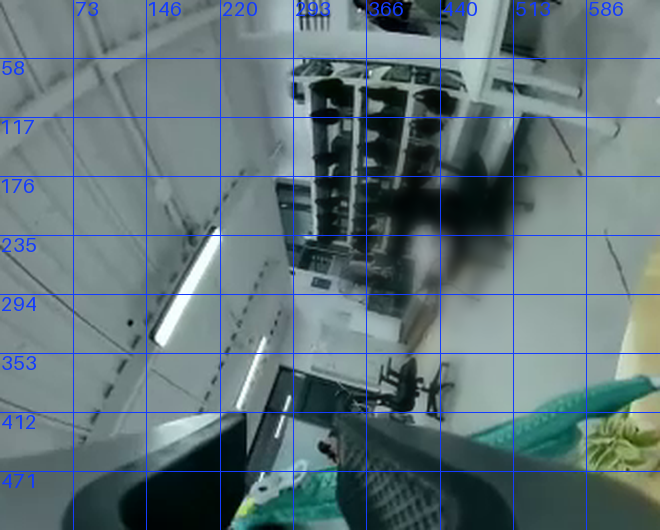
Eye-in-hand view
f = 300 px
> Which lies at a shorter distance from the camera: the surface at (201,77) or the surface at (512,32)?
The surface at (512,32)
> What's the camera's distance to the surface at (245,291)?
~4.37 m
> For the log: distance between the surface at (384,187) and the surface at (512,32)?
~1.77 m
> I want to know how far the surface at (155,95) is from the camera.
~1.91 m
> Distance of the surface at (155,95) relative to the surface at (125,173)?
~0.68 m
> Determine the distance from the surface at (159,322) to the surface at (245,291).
~2.36 m
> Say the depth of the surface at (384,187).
~2.90 m
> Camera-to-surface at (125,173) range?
~1.82 m
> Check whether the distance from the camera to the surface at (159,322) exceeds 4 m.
No
